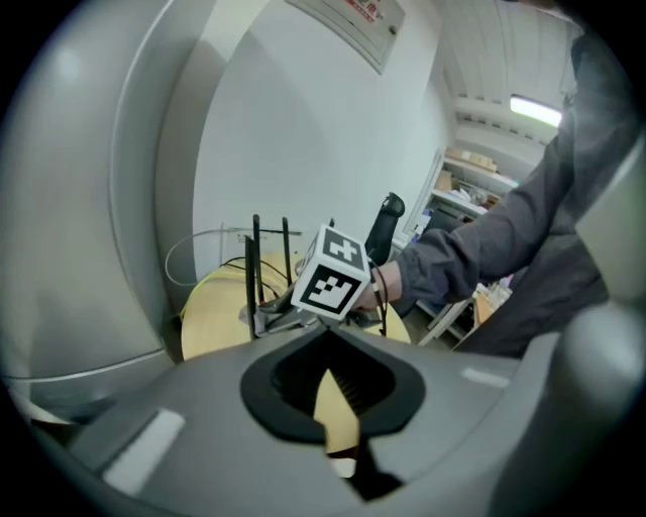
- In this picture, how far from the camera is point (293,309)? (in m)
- Somewhere near 0.215 m.
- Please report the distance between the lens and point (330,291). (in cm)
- It's roughly 15.5 cm from the lens.
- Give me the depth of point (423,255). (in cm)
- It's about 17.3 cm away.
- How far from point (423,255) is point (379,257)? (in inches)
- That's roughly 42.9 in.
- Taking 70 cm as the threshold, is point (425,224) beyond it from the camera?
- Yes
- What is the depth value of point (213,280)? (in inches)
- About 13.6 in from the camera.
